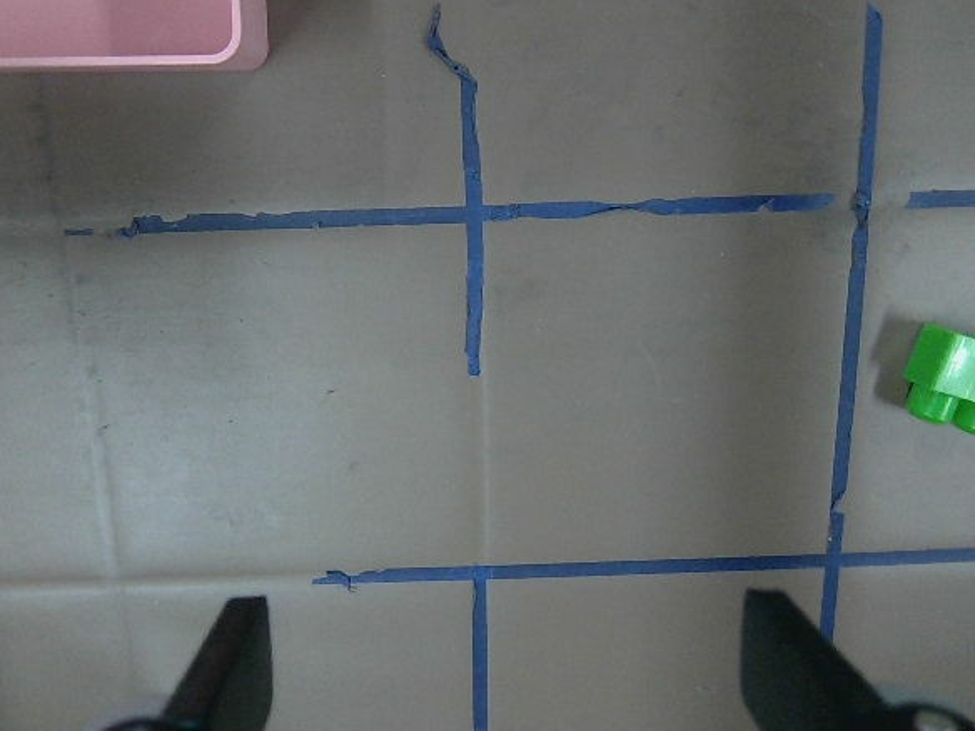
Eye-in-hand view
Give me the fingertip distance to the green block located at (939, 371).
roughly 42.0 centimeters
